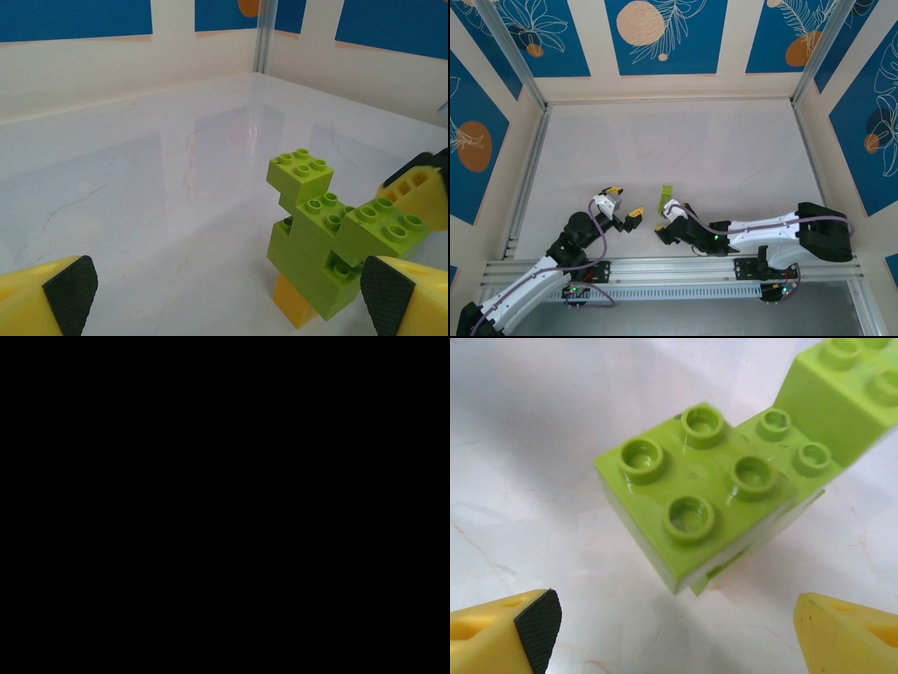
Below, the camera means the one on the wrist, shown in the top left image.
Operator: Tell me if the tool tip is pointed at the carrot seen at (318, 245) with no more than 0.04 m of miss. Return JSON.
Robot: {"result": false}
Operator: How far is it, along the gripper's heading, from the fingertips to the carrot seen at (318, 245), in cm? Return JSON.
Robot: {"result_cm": 6.2}
